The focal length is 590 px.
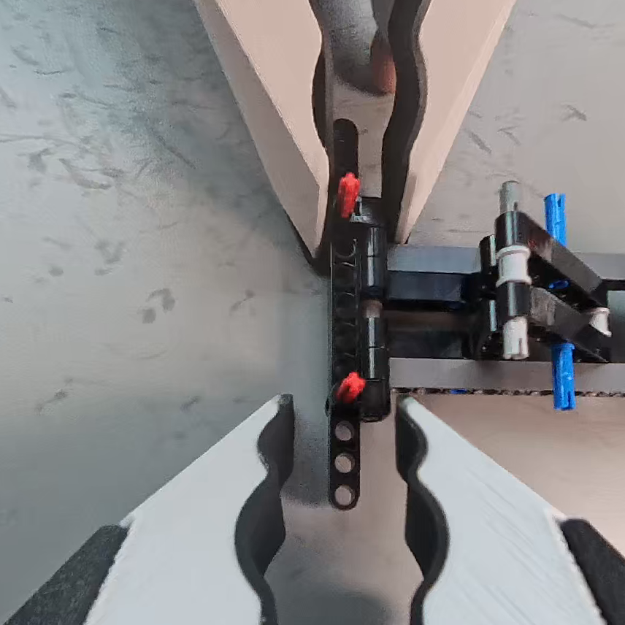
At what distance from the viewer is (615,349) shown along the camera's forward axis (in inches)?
6.78

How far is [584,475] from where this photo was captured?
163mm

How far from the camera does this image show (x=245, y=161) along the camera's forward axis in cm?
17.9

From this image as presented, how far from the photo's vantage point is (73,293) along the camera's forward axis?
157 mm

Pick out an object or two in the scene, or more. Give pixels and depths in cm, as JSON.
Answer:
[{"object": "beam", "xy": [344, 459], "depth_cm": 15.0}]

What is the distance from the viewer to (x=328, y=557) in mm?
142

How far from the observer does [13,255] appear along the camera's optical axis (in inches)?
6.22

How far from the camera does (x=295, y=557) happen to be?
14.1 cm

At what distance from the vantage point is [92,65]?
180 mm

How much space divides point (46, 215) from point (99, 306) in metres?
0.026

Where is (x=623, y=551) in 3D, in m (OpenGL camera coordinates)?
(0.092, -0.070, -0.156)

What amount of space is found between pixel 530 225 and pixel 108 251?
104 mm

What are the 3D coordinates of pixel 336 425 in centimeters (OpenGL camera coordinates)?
(0.6, -2.9, -14.7)
